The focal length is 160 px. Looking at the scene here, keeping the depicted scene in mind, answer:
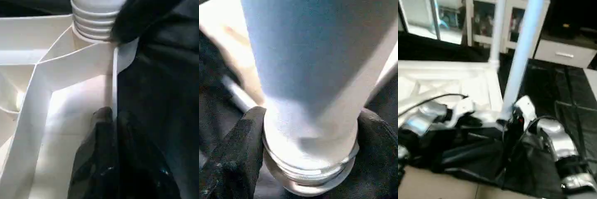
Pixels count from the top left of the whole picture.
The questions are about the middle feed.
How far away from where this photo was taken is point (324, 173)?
0.09 meters

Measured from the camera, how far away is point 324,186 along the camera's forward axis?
94 mm

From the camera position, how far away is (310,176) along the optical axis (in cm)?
8.6

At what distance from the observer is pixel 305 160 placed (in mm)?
84

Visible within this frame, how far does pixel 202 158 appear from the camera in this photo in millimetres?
161

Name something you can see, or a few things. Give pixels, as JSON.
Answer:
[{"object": "leg", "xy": [308, 82]}]

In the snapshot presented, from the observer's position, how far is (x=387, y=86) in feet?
0.71

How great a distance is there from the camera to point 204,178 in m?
0.05

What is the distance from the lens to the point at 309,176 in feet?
0.28
